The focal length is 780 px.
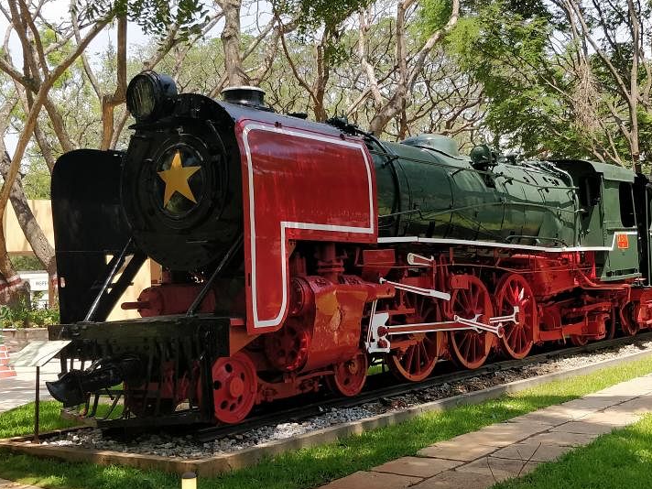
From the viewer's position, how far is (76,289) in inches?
311

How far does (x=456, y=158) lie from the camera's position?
998 cm

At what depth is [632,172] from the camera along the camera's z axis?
13.3m

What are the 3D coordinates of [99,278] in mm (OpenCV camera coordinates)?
(-2285, 347, 8062)

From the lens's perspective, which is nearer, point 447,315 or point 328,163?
point 328,163

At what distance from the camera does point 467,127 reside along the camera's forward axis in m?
24.7

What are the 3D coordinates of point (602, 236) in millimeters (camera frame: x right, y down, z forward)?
(4551, -128, 12515)

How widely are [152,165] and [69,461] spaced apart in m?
2.72

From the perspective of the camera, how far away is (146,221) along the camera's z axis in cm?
747

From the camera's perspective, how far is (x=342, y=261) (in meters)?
7.77

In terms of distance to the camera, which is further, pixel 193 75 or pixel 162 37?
pixel 193 75

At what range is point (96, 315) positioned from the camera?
24.6ft

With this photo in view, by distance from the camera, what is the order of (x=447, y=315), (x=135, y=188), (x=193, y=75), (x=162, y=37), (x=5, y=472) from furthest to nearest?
(x=193, y=75) > (x=162, y=37) > (x=447, y=315) > (x=135, y=188) > (x=5, y=472)

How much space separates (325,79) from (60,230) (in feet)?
32.2

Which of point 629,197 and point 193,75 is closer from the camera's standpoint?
point 629,197

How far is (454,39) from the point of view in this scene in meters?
18.1

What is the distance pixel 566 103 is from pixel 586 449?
50.5 ft

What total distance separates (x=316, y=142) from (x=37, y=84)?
348 inches

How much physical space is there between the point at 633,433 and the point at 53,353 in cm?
473

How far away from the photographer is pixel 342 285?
7370 millimetres

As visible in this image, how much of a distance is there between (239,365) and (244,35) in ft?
62.7

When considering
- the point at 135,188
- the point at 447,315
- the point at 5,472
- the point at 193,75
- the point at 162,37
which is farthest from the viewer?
the point at 193,75

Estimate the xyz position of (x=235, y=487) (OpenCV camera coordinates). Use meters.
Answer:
(-0.61, 1.65, 5.35)
